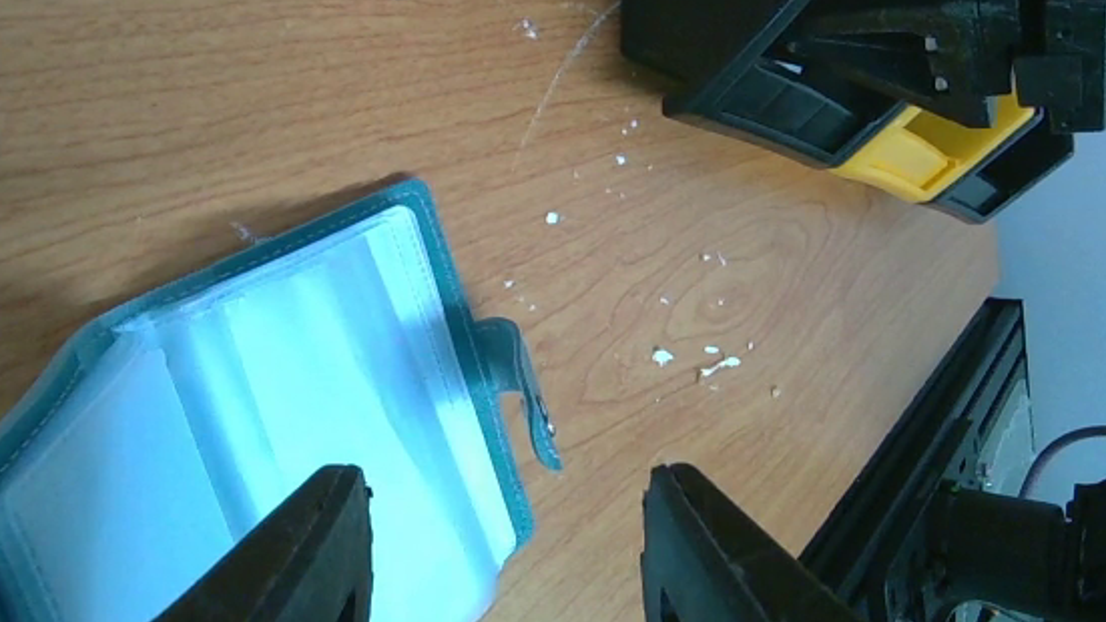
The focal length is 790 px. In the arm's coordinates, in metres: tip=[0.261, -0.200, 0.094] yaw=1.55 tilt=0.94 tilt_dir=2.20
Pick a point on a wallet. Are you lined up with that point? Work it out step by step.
Wallet: at (328, 346)
Going straight down, the gripper lands at: (228, 441)
Offset right in the image ≈ 0.022 m
Offset up in the image ≈ 0.015 m
Image right, in the arm's axes = (cos(yaw), sin(yaw)) = (cos(1.55), sin(1.55)) = (0.021, 1.000)
Image up, in the arm's axes = (-sin(yaw), cos(yaw)) = (-1.000, 0.021)
Move = offset right × image right + offset up × image up = 0.022 × (0.021, 1.000) + 0.015 × (-1.000, 0.021) = (-0.015, 0.022) m
Goal = tip + move = (0.261, -0.200) + (-0.015, 0.022) = (0.246, -0.178) m
Length of the move = √((-0.015)² + 0.022²) = 0.027 m
Lined up (within 0.02 m)? 0.027 ≥ 0.02, so no
